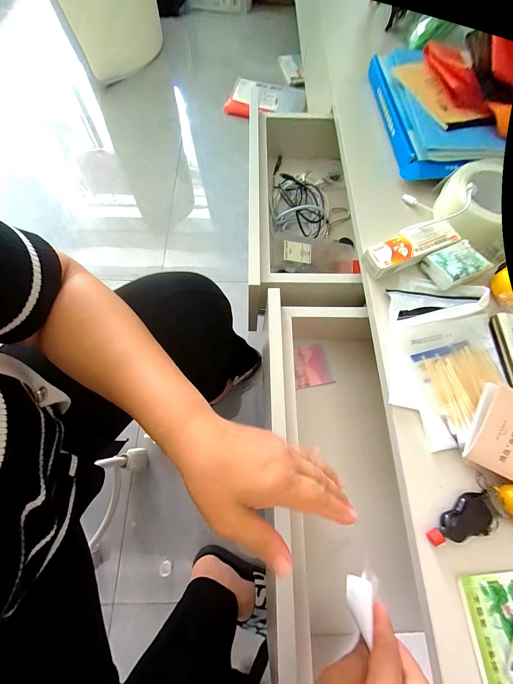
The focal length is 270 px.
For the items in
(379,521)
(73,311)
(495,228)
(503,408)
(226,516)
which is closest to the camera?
(226,516)

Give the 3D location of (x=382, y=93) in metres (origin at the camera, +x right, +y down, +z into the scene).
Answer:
(0.192, -0.377, 0.403)

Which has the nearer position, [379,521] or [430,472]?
[430,472]

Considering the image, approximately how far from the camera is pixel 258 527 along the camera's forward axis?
0.190 meters

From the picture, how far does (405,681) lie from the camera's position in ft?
0.673

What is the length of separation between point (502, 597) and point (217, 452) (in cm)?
31.8

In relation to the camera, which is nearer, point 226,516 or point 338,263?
point 226,516

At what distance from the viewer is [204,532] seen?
614 millimetres

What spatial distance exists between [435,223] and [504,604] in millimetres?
445

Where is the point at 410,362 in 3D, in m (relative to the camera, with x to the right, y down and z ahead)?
(0.198, 0.026, 0.343)

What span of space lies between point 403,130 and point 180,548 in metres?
0.914

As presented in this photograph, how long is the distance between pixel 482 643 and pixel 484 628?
0.012m

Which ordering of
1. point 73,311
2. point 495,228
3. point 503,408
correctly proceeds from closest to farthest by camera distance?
point 73,311, point 503,408, point 495,228

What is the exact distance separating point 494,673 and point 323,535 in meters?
0.246

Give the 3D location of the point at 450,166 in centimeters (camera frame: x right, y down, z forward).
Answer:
(32.7, -29.6, 44.8)

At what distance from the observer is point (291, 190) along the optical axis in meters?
0.645

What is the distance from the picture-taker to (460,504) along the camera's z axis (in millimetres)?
289

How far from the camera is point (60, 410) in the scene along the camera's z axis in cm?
32.3

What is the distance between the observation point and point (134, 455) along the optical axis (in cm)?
64.2

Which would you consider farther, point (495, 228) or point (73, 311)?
point (495, 228)

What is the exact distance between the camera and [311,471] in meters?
0.214

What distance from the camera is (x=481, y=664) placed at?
0.244 metres

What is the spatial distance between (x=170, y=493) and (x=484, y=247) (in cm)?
76.8
